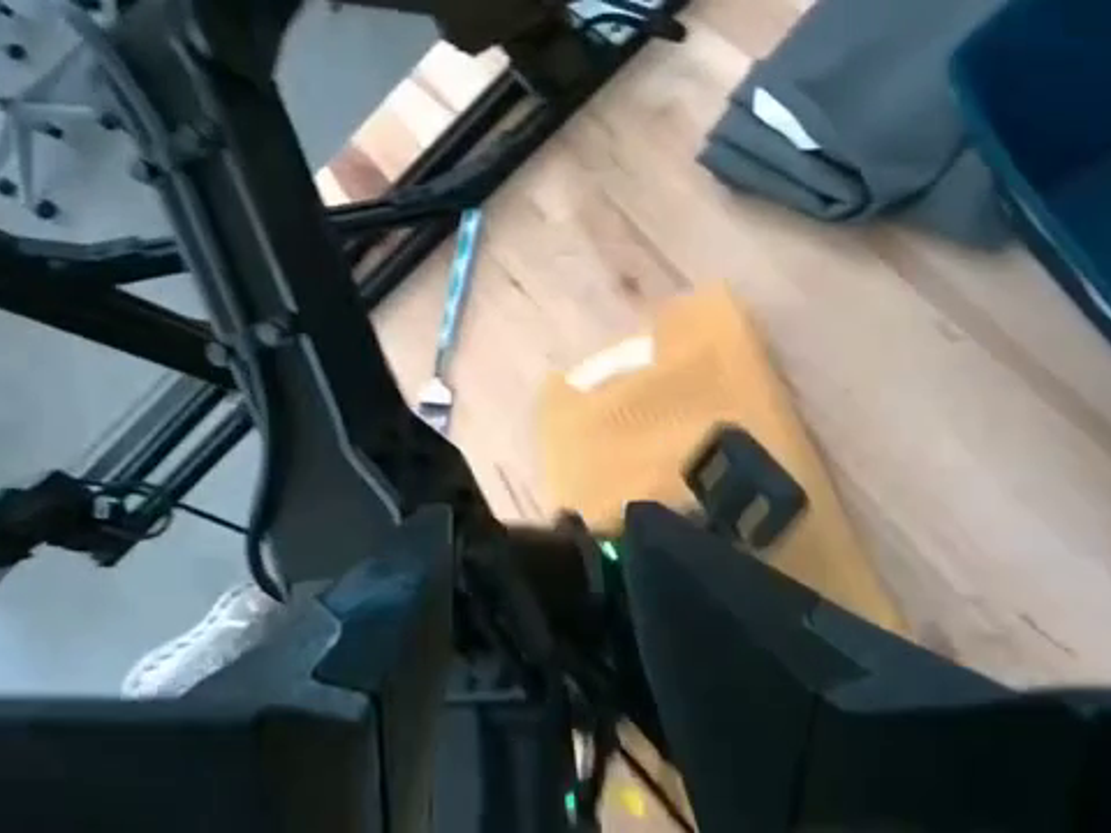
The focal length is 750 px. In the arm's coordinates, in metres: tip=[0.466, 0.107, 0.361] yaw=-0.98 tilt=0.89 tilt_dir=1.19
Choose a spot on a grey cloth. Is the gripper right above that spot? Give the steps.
Grey cloth: at (855, 68)
Going straight down, the gripper lands at: (885, 642)
Error right in the picture ≈ 0.043 m, ignoring height (the point only appears left of the landing spot because of the viewpoint)
Error up in the picture ≈ 0.314 m
Picture right, in the arm's axes = (cos(yaw), sin(yaw)) = (cos(-0.98), sin(-0.98)) = (0.557, -0.830)
Picture up, in the arm's axes = (-sin(yaw), cos(yaw)) = (0.830, 0.557)
Move = error right × picture right + error up × picture up = 0.043 × (0.557, -0.830) + 0.314 × (0.830, 0.557) = (0.285, 0.139) m
Goal = tip + move = (0.466, 0.107) + (0.285, 0.139) = (0.751, 0.246) m
Length of the move = √(0.285² + 0.139²) = 0.317 m
Lined up (within 0.02 m)? 0.317 ≥ 0.02, so no
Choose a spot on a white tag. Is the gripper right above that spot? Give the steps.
White tag: at (774, 114)
Going straight down, the gripper lands at: (885, 642)
Error right in the picture ≈ -0.004 m
Error up in the picture ≈ 0.303 m
Picture right, in the arm's axes = (cos(yaw), sin(yaw)) = (cos(-0.98), sin(-0.98)) = (0.557, -0.830)
Picture up, in the arm's axes = (-sin(yaw), cos(yaw)) = (0.830, 0.557)
Move = error right × picture right + error up × picture up = -0.004 × (0.557, -0.830) + 0.303 × (0.830, 0.557) = (0.249, 0.172) m
Goal = tip + move = (0.466, 0.107) + (0.249, 0.172) = (0.715, 0.279) m
Length of the move = √(0.249² + 0.172²) = 0.303 m
Lined up (within 0.02 m)? 0.303 ≥ 0.02, so no
